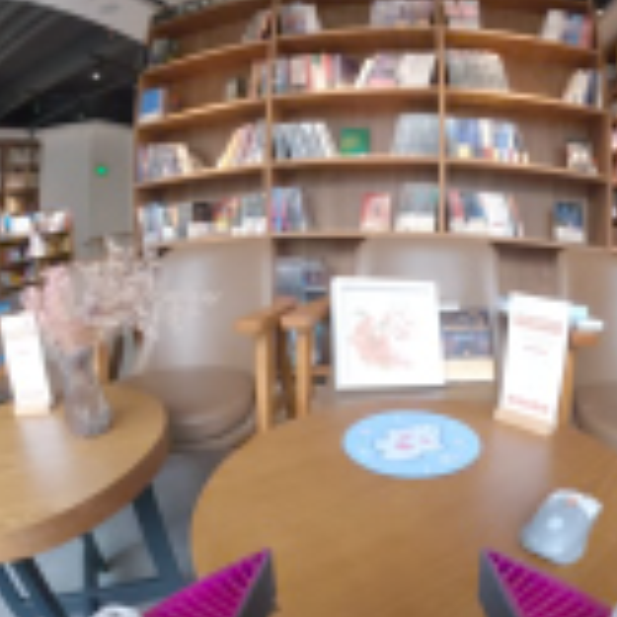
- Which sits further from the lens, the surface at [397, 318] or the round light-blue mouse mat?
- The surface at [397, 318]
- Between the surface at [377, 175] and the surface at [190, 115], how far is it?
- Approximately 1.11 metres
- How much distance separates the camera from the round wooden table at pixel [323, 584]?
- Approximately 0.33 metres
